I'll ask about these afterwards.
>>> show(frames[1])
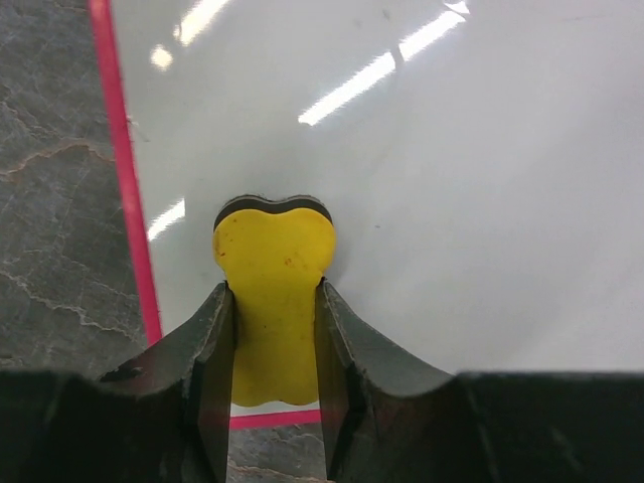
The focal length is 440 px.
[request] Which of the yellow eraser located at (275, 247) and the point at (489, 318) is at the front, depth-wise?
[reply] yellow eraser located at (275, 247)
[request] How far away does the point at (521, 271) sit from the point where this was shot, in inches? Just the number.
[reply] 6.7
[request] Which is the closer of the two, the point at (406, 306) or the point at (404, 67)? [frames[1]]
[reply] point at (404, 67)
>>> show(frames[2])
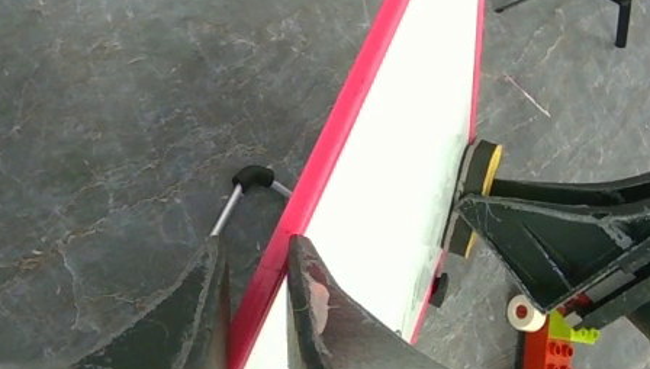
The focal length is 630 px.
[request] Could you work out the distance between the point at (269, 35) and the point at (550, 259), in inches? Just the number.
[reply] 8.4
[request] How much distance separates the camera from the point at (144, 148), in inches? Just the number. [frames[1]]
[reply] 5.2
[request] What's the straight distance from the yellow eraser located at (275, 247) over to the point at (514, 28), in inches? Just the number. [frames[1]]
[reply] 3.9
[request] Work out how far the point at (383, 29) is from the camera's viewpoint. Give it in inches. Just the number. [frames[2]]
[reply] 6.9
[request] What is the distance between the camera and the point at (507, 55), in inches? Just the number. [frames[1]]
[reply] 5.5
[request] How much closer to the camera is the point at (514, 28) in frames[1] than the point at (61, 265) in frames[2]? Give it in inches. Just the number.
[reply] 6.4
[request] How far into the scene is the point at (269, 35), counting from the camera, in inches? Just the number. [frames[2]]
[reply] 15.2
